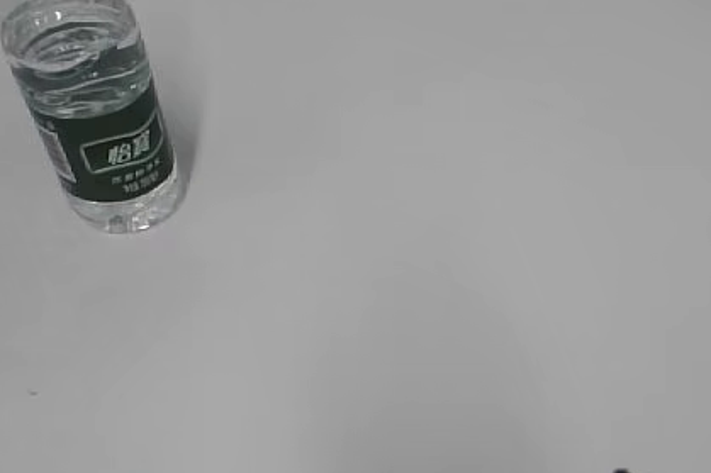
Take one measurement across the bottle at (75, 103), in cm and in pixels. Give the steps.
Real span: about 5.6 cm
Edges: (33, 116), (152, 82)
Span in the image = sqrt((152 - 33)^2 + (116 - 82)^2) = 124 px
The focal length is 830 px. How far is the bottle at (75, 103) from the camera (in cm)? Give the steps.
Distance = focal length * real span / span in the image = 830 * 5.6 / 124 = 37.5 cm
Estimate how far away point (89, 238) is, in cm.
44.8
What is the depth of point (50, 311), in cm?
41.8
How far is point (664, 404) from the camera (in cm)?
39.5
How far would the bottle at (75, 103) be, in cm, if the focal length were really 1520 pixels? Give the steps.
Distance = focal length * real span / span in the image = 1520 * 5.6 / 124 = 68.6 cm
